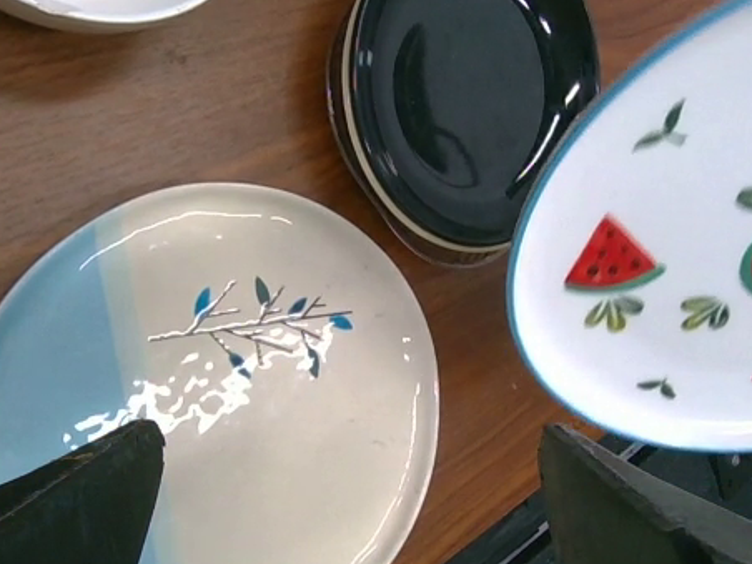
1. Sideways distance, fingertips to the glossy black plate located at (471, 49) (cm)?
Right 5.1 centimetres
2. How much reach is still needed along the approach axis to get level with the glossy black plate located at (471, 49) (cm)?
22.6 centimetres
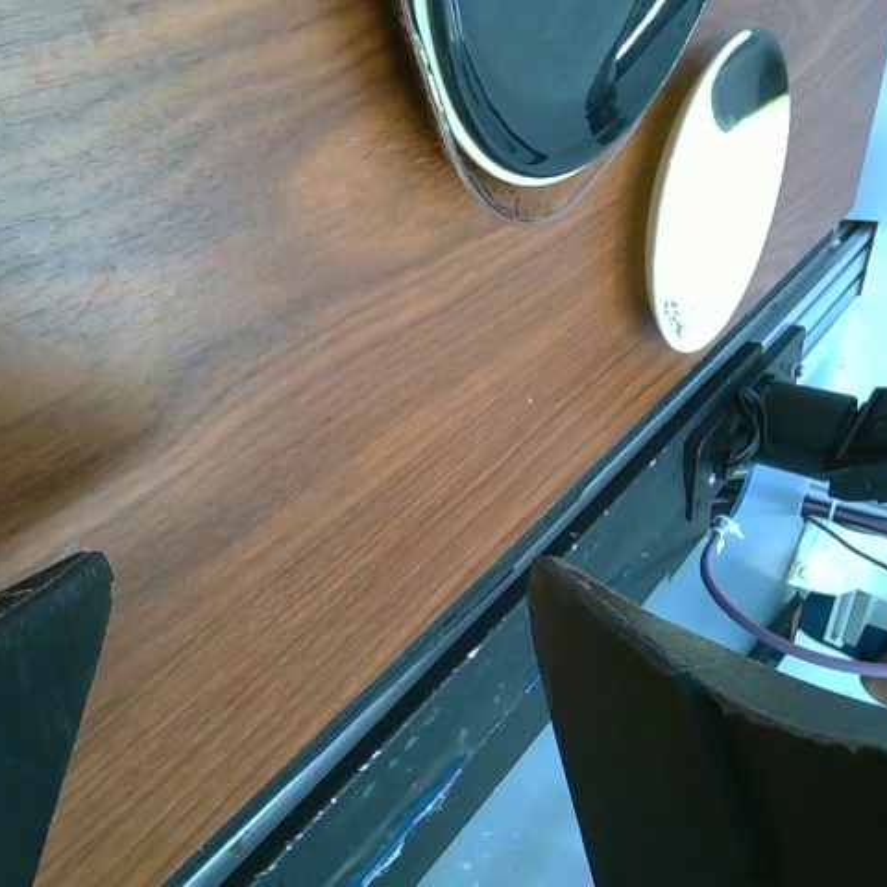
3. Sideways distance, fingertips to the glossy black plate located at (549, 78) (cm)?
Right 6.8 centimetres
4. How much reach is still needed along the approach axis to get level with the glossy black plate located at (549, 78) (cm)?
15.0 centimetres
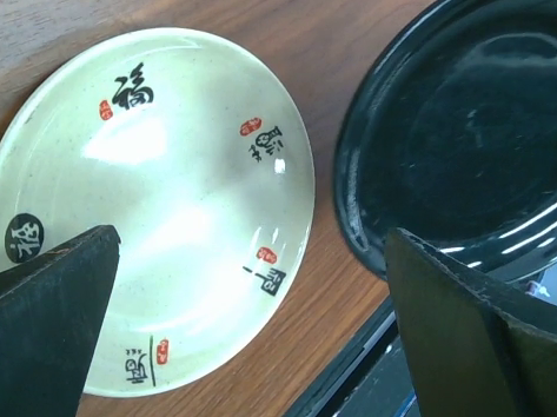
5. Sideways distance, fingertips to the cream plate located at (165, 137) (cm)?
Left 3.9 centimetres
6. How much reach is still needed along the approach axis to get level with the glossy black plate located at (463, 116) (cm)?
6.1 centimetres
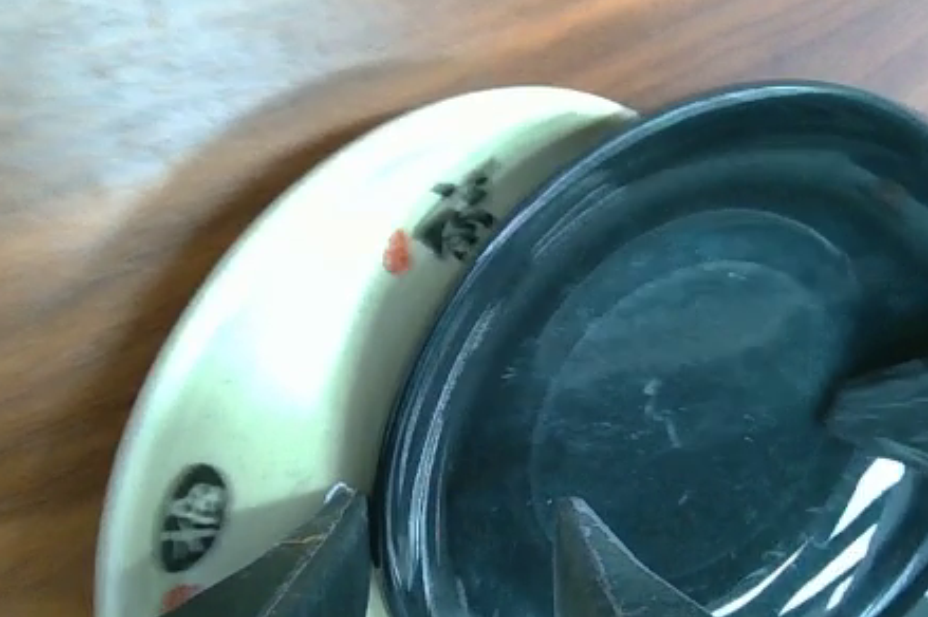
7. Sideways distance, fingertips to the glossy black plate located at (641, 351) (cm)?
Right 3.6 centimetres
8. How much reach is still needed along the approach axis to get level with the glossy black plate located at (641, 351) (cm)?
3.7 centimetres
